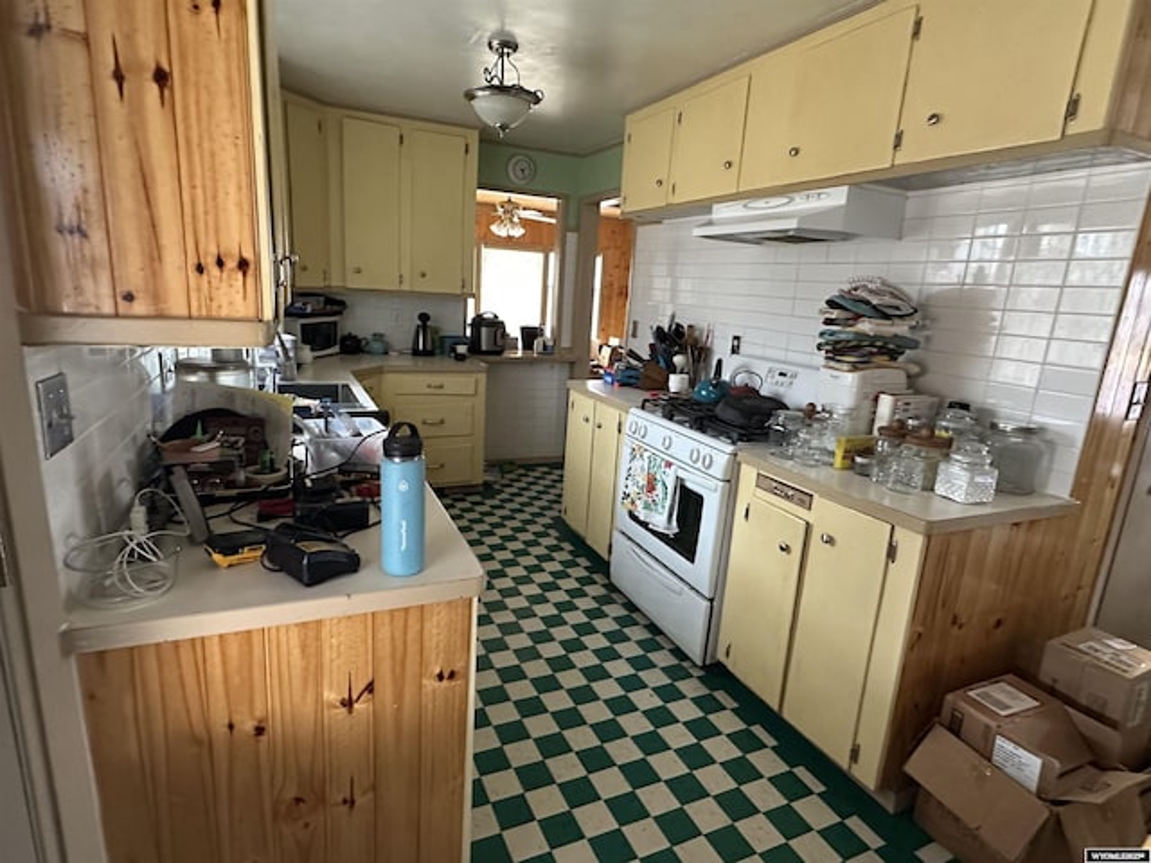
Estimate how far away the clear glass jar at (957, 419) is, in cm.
196.2
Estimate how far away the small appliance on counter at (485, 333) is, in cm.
449.6
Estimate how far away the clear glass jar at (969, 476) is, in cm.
173.7
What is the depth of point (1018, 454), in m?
1.896
